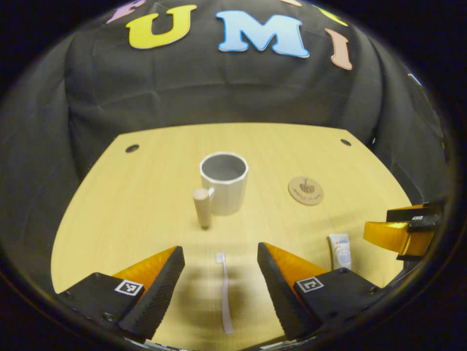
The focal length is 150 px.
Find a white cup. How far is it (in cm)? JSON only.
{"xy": [224, 167], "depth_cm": 30.3}
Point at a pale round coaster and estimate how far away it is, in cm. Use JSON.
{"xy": [304, 188], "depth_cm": 32.9}
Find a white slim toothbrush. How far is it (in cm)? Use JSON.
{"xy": [226, 284], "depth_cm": 18.9}
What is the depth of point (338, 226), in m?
0.239
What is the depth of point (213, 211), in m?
0.292
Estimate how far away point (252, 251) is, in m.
0.234
